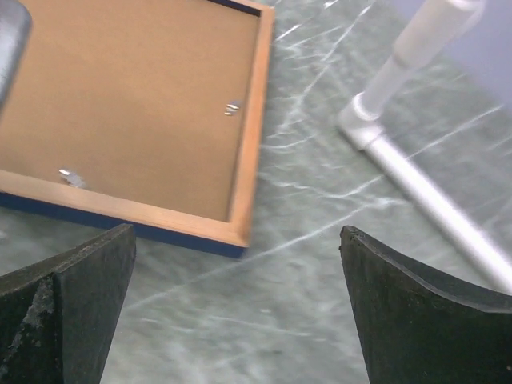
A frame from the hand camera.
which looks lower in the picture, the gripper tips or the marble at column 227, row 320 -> The marble at column 227, row 320.
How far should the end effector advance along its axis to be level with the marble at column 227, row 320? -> 2.7 centimeters.
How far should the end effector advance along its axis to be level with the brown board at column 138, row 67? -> 24.9 centimeters.
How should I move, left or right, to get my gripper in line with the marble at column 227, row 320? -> Left.
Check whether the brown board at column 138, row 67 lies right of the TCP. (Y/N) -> N.
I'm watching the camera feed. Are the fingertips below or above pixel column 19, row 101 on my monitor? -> Below.
